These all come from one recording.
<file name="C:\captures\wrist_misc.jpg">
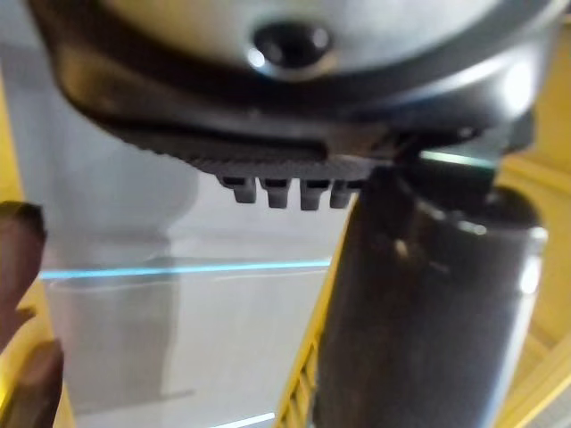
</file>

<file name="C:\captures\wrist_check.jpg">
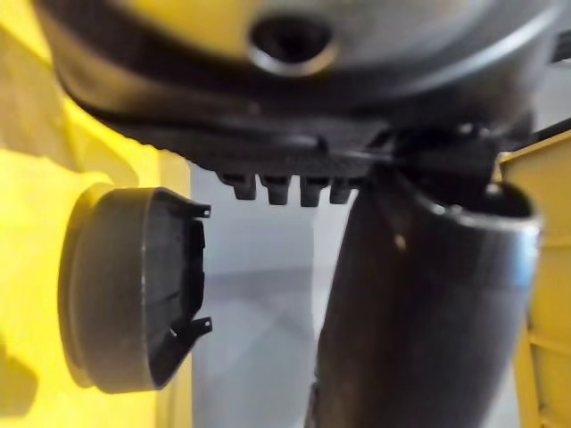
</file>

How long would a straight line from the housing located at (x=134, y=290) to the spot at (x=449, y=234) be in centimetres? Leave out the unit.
15.5

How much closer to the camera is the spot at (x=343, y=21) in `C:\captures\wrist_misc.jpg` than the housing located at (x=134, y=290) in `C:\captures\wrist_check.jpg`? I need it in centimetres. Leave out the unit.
10.0

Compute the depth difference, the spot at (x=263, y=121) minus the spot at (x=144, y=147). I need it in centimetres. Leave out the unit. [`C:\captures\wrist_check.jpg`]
-22.7

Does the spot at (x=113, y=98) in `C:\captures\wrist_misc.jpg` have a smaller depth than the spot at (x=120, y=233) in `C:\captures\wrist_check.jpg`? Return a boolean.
True

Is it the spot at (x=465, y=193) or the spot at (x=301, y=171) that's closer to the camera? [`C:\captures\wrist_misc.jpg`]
spot at (x=465, y=193)

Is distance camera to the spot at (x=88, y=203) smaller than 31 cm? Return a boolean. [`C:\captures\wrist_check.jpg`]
True

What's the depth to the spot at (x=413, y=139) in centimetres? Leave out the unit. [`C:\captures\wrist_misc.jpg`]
4.9

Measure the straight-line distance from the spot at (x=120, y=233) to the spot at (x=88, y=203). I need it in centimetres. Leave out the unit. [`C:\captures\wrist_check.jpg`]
4.2

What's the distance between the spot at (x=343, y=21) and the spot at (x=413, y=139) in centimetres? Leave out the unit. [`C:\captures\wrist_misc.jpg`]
2.4

